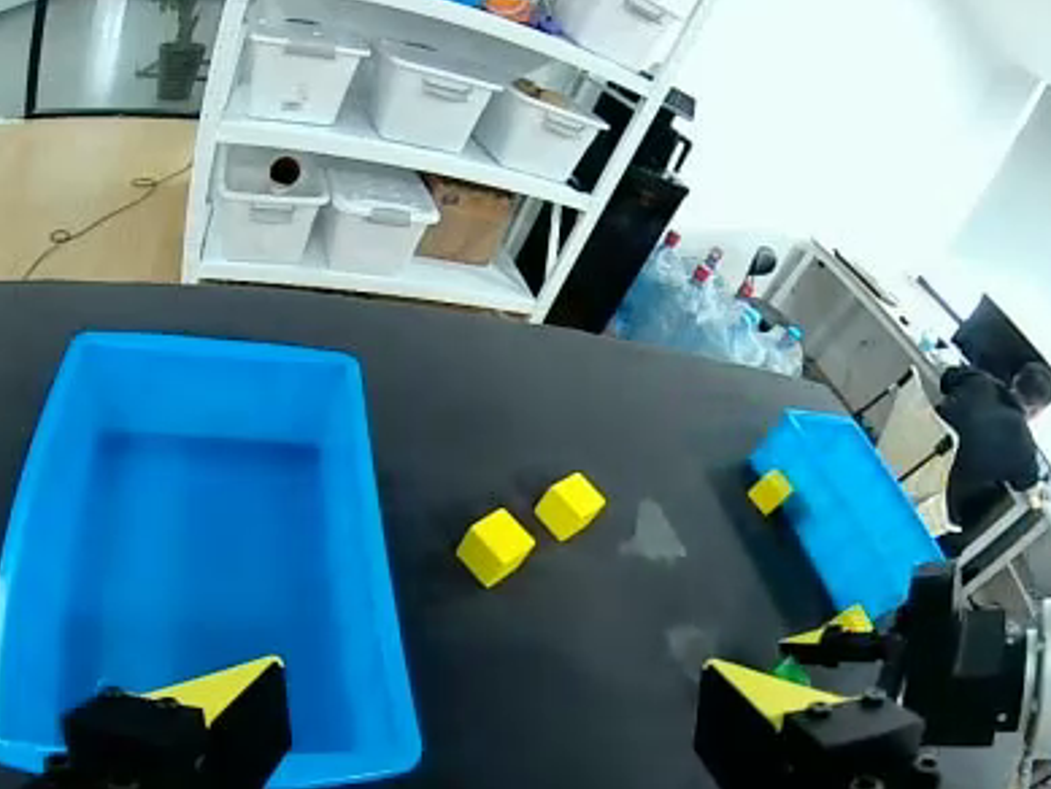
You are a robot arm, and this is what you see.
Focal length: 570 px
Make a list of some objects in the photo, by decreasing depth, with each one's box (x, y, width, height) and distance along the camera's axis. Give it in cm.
clear plastic bottle: [605, 230, 79, 110], 194.4 cm
white metal shelf: [197, 238, 338, 78], 183.6 cm
cardboard box: [416, 176, 100, 89], 169.6 cm
white storage bin: [319, 162, 121, 114], 144.3 cm
white storage bin: [476, 84, 132, 97], 136.5 cm
white storage bin: [211, 149, 119, 116], 132.9 cm
white metal shelf: [216, 100, 376, 111], 122.6 cm
white storage bin: [370, 41, 130, 113], 119.8 cm
white storage bin: [246, 19, 124, 105], 108.2 cm
yellow cube: [748, 470, 46, 46], 50.4 cm
blue plastic tray: [748, 411, 195, 208], 44.1 cm
yellow cube: [535, 473, 70, 67], 37.8 cm
yellow cube: [457, 508, 78, 78], 32.7 cm

